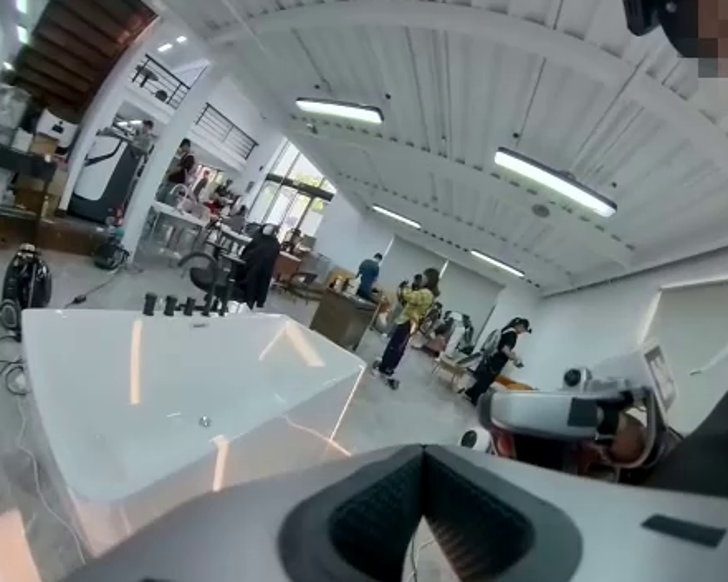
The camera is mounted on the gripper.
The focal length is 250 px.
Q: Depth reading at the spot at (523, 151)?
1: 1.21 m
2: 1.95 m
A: 2
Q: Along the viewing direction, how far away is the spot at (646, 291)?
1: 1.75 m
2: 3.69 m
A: 1
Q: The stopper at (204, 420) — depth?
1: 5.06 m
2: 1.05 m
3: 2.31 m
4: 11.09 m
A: 2
